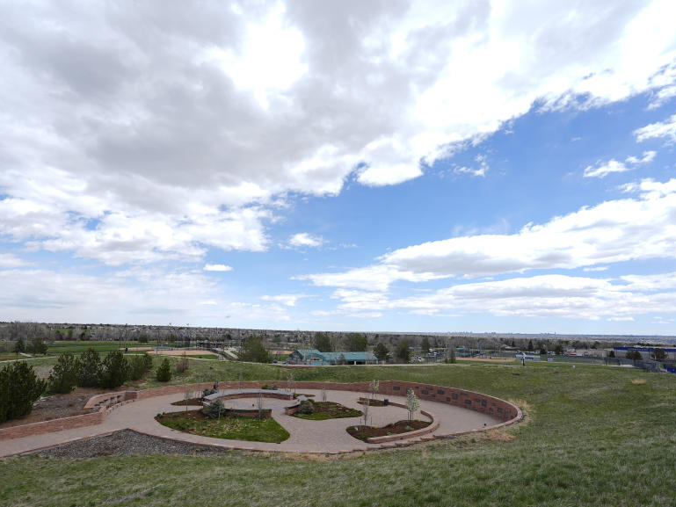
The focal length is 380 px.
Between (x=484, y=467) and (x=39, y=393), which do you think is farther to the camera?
(x=39, y=393)

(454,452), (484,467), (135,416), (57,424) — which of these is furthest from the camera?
(135,416)

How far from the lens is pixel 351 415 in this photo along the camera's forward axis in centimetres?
2547

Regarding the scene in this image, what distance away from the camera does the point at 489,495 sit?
870 cm

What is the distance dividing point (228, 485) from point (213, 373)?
94.0 feet

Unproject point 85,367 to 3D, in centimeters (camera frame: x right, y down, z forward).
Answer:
(-2108, 963, 3051)

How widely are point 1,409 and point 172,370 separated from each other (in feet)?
61.8

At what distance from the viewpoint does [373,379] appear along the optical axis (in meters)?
37.9

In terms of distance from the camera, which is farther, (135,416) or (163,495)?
(135,416)

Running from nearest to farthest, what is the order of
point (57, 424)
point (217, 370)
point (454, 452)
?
point (454, 452) → point (57, 424) → point (217, 370)

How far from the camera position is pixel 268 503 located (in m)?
9.90

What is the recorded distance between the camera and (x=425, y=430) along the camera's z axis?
20.2 meters

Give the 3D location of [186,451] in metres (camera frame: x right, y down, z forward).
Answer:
(-6.96, 9.12, 16.96)

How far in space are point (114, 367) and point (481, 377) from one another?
31108 millimetres

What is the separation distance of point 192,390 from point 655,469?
31.6 m

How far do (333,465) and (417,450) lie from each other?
4.12m

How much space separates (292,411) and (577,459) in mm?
19053

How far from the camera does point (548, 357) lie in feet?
221

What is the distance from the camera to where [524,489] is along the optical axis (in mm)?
8702

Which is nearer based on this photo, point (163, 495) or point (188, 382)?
point (163, 495)

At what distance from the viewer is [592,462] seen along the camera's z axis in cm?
1019

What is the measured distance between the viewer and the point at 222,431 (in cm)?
2058

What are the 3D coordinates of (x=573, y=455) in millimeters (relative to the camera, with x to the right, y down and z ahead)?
(6743, 5860, 11150)
